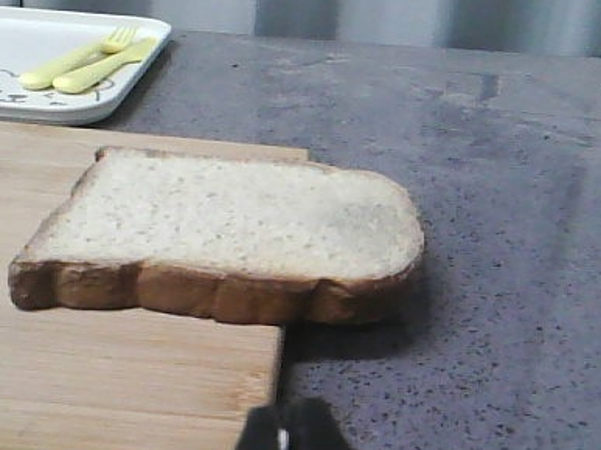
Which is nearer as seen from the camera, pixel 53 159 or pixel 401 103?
pixel 53 159

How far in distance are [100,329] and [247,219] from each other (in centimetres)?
7.1

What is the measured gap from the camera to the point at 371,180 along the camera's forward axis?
0.325m

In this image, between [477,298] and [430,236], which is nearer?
[477,298]

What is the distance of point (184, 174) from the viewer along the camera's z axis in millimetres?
318

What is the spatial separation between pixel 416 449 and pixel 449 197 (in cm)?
19.6

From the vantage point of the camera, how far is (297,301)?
24.8 cm

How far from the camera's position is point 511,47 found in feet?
2.439

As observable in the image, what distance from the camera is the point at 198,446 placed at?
19.7 cm

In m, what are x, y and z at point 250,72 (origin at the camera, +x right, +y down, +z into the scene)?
(-0.039, -0.118, 0.597)

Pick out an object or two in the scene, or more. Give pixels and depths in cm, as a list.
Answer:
- bread [232, 233]: 27.4 cm
- grey counter [566, 287]: 32.0 cm

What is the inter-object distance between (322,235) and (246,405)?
8.3 cm

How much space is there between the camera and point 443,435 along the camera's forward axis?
232mm

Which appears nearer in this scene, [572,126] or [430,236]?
[430,236]

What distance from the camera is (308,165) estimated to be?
1.100 ft

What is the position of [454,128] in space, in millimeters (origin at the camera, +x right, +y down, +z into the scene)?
(100, -63, 504)

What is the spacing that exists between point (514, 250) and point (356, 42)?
0.445 meters

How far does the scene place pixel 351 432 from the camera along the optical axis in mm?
230
